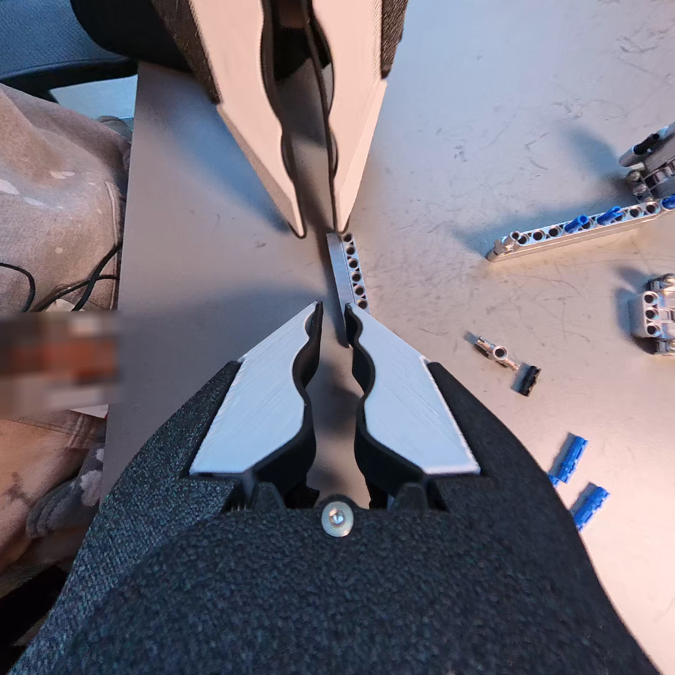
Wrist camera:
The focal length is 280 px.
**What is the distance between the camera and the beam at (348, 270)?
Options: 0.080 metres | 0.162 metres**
0.162 metres

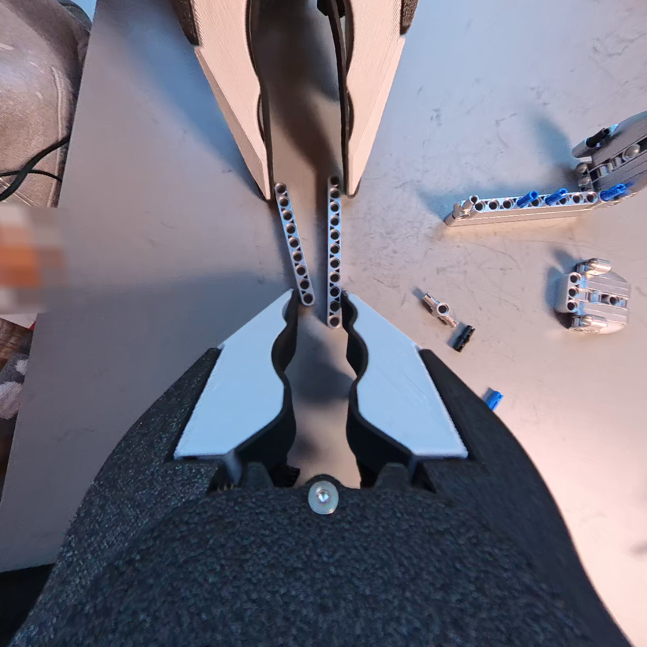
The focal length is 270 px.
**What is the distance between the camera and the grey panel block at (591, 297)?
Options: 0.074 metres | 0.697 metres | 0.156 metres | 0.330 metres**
0.156 metres

